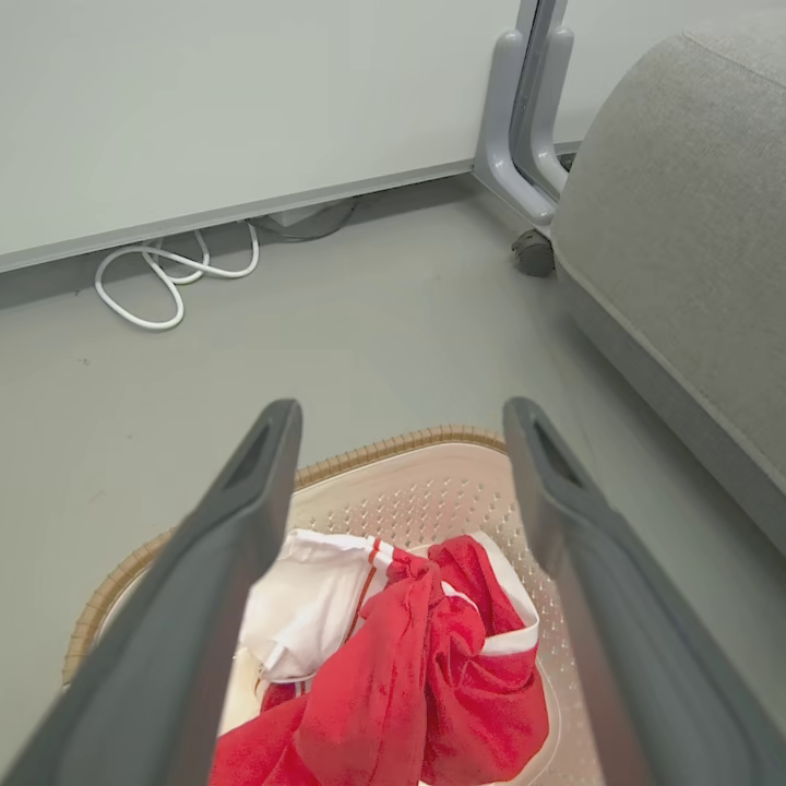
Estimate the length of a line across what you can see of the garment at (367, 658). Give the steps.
True span ≈ 17.3 cm
Opposite edges: (261, 658), (535, 658)
Span in the image = 535 - 261 = 274 px
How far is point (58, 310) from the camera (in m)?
0.613
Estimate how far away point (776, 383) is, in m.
0.376
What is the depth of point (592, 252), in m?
0.511
